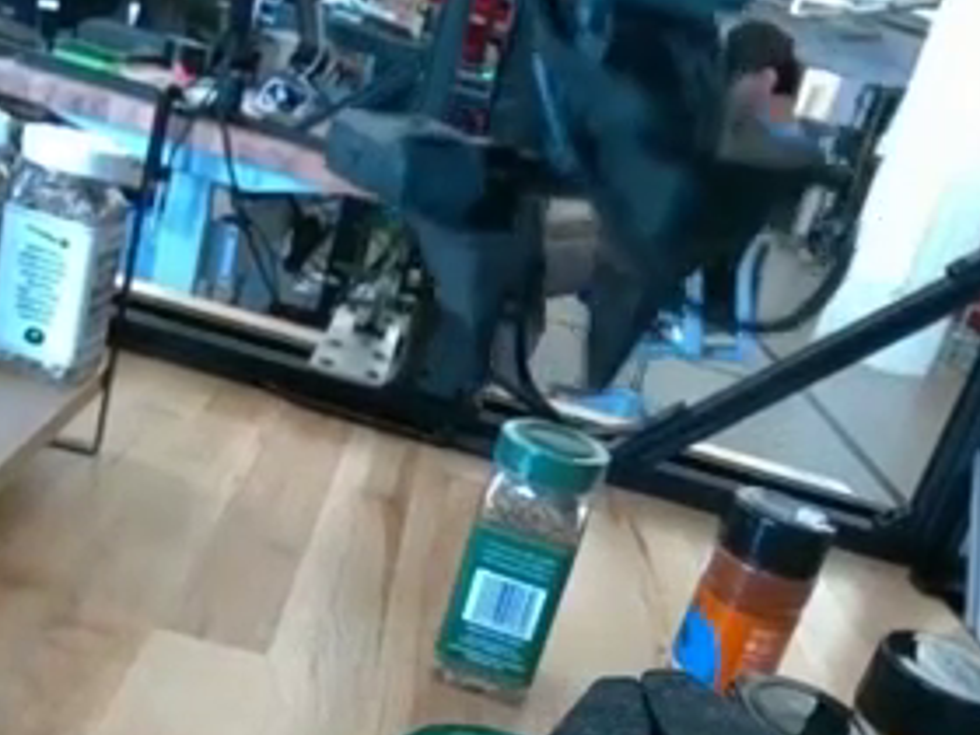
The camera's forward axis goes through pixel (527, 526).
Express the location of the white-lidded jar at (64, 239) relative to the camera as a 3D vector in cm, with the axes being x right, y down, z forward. -20.2, -12.4, 49.3
